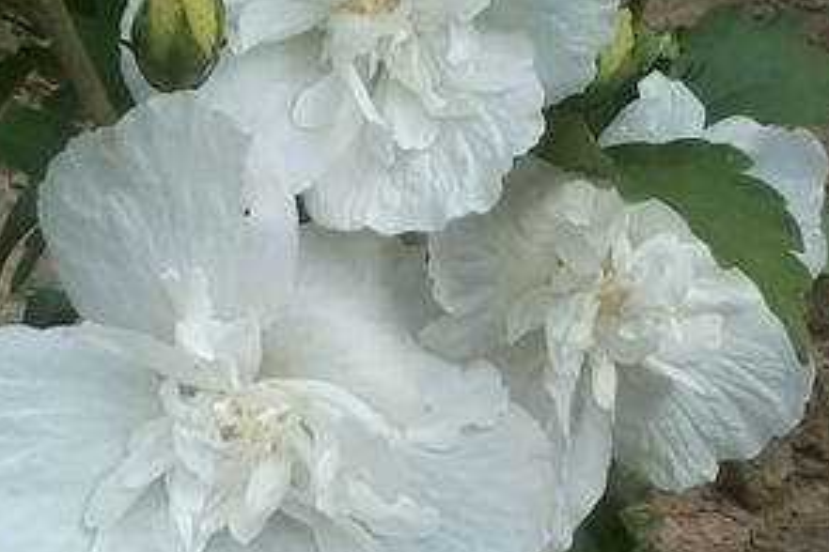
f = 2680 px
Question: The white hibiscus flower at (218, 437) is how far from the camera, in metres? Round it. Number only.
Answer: 0.42

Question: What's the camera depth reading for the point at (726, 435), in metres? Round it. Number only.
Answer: 0.48

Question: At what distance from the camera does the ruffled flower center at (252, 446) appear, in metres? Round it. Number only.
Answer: 0.42

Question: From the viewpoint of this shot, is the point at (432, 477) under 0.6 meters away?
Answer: yes

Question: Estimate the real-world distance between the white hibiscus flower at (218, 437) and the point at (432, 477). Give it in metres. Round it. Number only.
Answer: 0.03

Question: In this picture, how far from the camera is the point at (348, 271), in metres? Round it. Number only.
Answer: 0.44

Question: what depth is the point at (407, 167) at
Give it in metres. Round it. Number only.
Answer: 0.43

